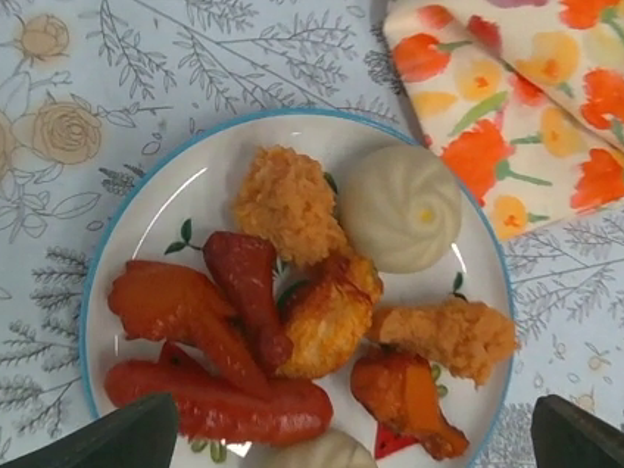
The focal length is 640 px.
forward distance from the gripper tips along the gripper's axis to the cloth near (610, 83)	22.5 cm
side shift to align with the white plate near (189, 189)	Left 7.6 cm
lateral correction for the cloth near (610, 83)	Right
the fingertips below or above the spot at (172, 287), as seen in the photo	Below
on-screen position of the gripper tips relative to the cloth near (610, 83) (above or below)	Below
